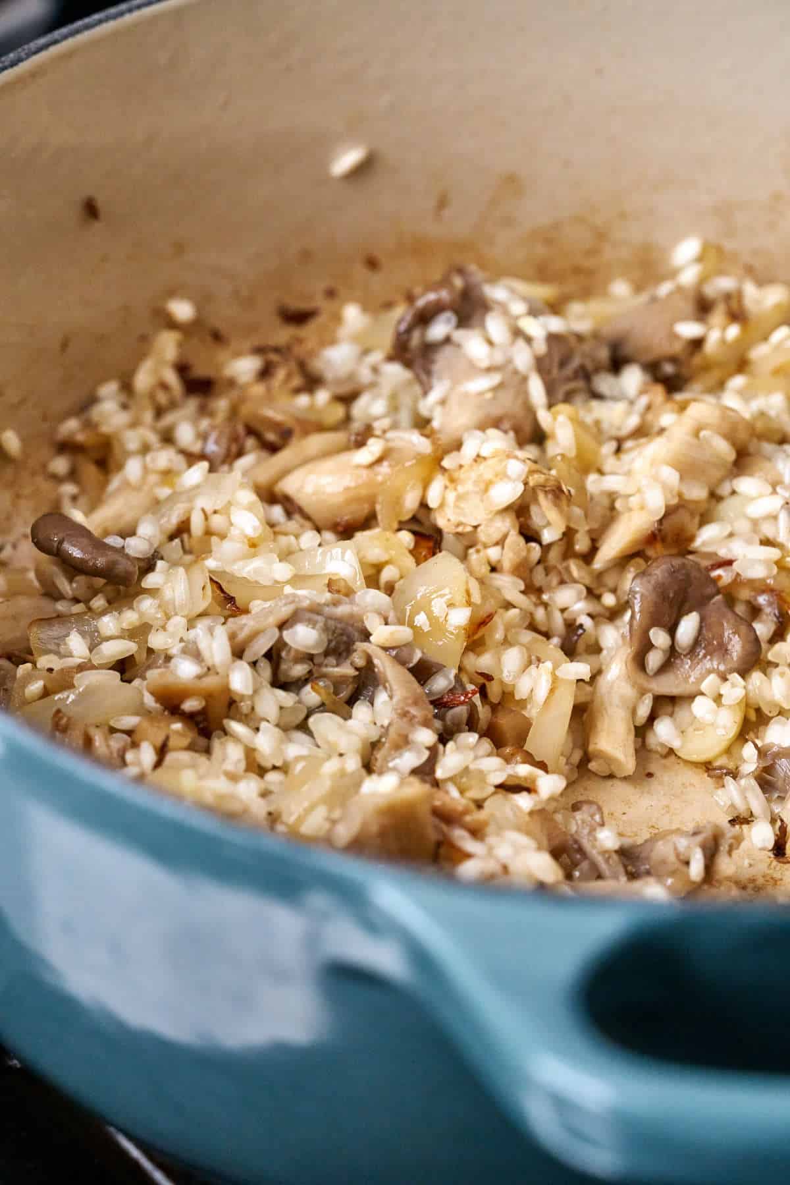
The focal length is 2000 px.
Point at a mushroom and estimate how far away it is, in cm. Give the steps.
Pixel: (461, 370)
Edges: (397, 325), (570, 396)
Apparent size = √((570 - 397)² + (396 - 325)²) = 187 px
True size ≈ 3.6 cm
Depth = focal length × true size / apparent size = 2000 × 3.6 / 187 = 38.5 cm
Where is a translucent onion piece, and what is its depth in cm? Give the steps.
Pixel: (88, 703)
Edges: (19, 713), (141, 695)
Apparent size = √((141 - 19)² + (713 - 695)²) = 123 px
True size ≈ 2.0 cm
Depth = focal length × true size / apparent size = 2000 × 2.0 / 123 = 32.5 cm
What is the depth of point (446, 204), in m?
0.409
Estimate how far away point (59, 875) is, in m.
0.262
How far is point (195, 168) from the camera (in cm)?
38.7
